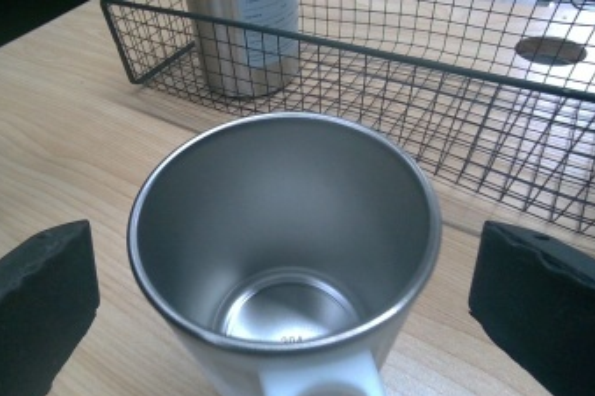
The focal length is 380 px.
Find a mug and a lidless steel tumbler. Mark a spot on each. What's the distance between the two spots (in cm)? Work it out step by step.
Mug: pixel (283, 225), depth ≈ 16.0 cm
Lidless steel tumbler: pixel (248, 56), depth ≈ 28.8 cm
Difference in the image plane ≈ 12.3 cm
Depth difference = 28.8 − 16.0 = 12.8 cm
Total distance = √(difference in the image plane² + depth difference²) = √(12.3² + 12.8²) = 17.8 cm
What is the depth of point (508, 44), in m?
0.331
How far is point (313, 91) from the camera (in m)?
0.319
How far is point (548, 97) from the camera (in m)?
0.279
